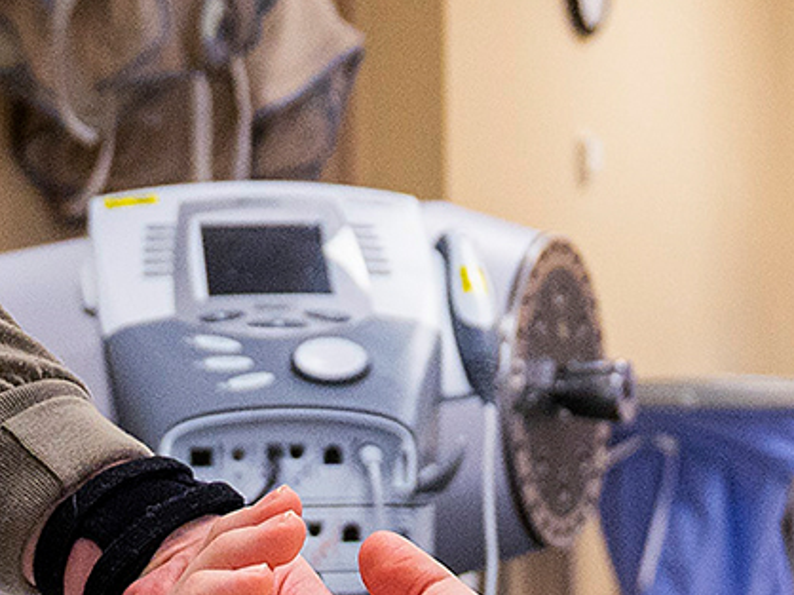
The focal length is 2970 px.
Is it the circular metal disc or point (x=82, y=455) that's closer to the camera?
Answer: point (x=82, y=455)
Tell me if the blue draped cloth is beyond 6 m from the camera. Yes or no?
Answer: No.
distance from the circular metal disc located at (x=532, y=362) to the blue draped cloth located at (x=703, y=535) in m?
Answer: 1.48
